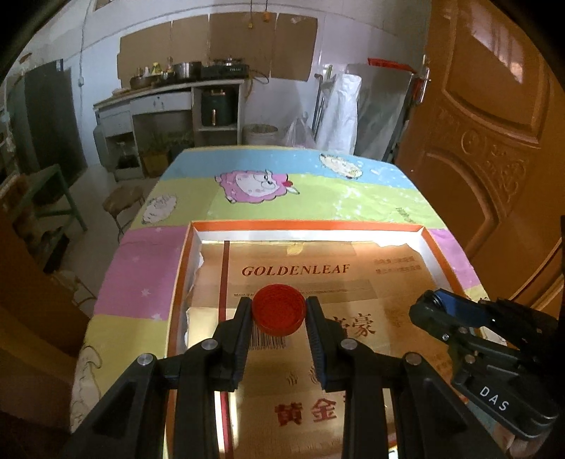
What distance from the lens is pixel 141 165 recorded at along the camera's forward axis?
4.589ft

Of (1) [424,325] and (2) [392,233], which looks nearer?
(1) [424,325]

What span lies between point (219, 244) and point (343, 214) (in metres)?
0.179

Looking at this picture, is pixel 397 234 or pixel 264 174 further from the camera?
pixel 264 174

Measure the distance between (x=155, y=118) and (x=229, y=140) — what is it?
693 millimetres

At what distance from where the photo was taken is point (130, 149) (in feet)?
4.389

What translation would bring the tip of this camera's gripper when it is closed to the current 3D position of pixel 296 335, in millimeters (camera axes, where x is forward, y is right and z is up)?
(42, 14, -40)

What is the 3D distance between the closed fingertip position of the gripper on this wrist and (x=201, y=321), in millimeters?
85

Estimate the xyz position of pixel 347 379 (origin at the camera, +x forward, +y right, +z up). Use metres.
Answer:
(0.061, 0.023, -0.045)

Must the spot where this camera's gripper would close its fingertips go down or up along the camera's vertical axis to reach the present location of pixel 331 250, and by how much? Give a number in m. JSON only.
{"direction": "up", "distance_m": 0.031}

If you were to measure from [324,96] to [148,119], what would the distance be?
1.352 meters

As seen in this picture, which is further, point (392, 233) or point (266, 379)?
point (392, 233)

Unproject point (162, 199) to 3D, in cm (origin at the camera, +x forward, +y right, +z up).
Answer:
(29.2, -17.9, 7.2)

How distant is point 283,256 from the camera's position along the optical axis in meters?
0.233

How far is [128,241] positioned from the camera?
0.742 ft

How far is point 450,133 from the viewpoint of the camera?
0.513 metres

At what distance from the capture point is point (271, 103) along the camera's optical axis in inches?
60.71

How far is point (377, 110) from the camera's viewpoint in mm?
1132

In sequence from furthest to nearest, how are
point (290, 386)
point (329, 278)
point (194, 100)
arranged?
point (194, 100) > point (329, 278) > point (290, 386)

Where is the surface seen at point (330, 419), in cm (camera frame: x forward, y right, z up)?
(12.6, 3.9, -13.4)

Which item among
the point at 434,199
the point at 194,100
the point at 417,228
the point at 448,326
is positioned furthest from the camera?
the point at 194,100

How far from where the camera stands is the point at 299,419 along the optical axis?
0.126 m

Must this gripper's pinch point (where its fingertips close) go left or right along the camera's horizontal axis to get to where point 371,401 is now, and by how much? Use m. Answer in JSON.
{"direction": "right", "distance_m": 0.026}

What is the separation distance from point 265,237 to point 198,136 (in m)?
1.490

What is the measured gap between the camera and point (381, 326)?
0.182m

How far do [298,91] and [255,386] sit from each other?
1.968 metres

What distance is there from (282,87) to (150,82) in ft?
3.461
